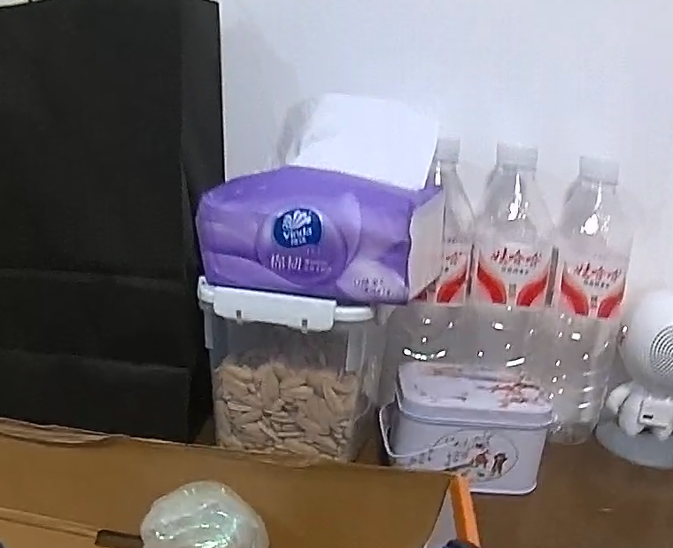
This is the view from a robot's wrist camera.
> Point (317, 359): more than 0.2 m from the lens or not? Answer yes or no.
Yes
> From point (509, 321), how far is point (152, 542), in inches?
approx 12.6 in
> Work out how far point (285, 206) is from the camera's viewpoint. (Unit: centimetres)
I'd estimate 39.7 cm.
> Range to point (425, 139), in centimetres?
Approximately 44.6 cm.
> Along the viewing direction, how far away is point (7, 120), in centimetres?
Looks like 42.7 cm.
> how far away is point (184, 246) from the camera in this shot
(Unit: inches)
Looks like 16.8 in.
